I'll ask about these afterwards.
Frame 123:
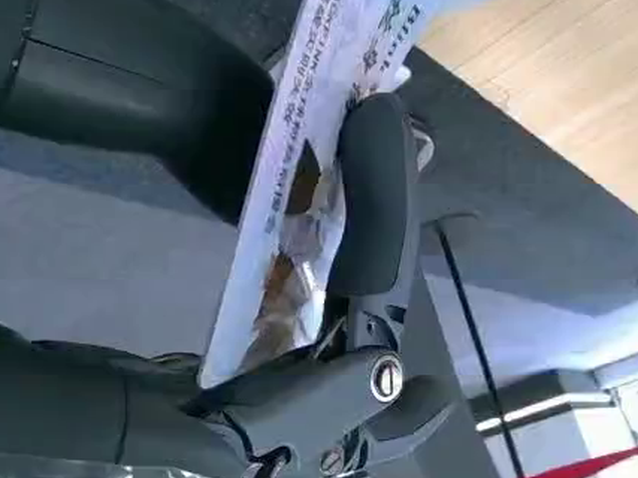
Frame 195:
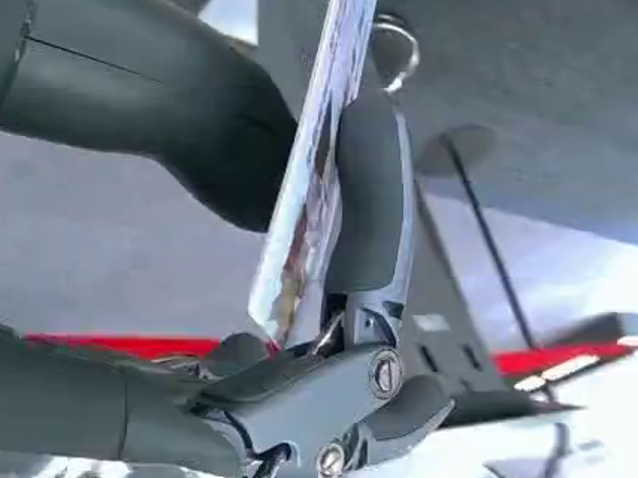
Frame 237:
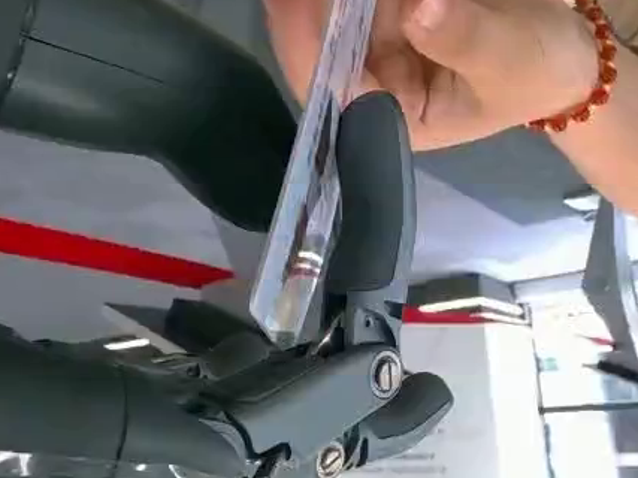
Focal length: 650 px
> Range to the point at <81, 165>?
About 276 centimetres.
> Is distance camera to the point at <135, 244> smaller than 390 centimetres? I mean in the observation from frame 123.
Yes.
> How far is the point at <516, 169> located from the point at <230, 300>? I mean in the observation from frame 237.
About 227 centimetres.
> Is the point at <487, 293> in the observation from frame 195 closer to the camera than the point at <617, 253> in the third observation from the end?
No.
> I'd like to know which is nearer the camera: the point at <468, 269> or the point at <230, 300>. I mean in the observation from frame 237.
The point at <230, 300>.
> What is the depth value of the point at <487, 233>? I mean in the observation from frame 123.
About 226 centimetres.
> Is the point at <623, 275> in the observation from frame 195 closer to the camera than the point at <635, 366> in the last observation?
No.
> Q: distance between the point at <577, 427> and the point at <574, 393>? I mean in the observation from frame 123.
About 26 centimetres.
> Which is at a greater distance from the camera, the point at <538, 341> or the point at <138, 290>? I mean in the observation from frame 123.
The point at <538, 341>.
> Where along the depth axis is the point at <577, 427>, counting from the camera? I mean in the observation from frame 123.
About 451 centimetres.
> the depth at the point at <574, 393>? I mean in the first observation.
About 467 centimetres.
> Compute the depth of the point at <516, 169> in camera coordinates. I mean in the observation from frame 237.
About 302 centimetres.
